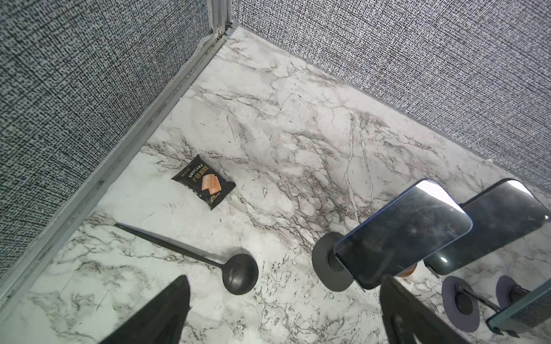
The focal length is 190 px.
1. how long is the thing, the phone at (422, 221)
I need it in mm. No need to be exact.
Best guess, 141 mm.
